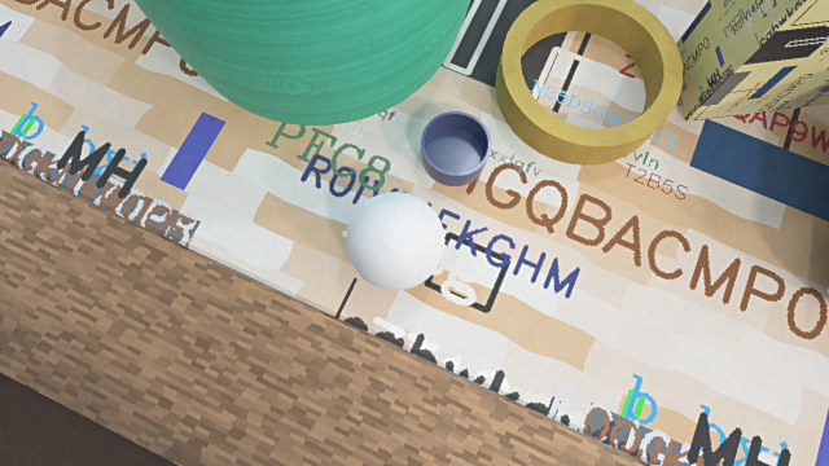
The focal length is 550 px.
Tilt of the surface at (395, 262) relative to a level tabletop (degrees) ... 40
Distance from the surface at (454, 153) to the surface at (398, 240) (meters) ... 0.081
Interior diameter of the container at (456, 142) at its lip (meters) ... 0.034
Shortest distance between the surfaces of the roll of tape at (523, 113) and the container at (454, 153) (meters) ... 0.018
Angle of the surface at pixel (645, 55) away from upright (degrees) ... 0
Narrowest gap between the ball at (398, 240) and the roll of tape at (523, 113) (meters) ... 0.071
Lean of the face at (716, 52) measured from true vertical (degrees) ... 0
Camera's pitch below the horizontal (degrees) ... 74
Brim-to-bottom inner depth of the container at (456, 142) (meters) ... 0.016
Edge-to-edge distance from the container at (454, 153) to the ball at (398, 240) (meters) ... 0.021
